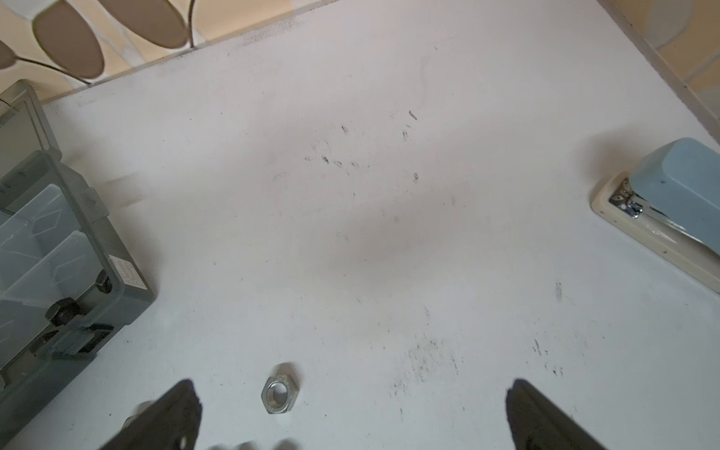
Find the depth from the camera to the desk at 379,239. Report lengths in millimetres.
roughly 278 millimetres

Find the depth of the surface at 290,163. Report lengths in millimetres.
roughly 320 millimetres

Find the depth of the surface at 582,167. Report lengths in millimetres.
roughly 276 millimetres

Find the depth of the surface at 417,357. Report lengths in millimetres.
roughly 240 millimetres

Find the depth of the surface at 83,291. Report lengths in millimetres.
roughly 290 millimetres

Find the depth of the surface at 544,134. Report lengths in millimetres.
roughly 292 millimetres

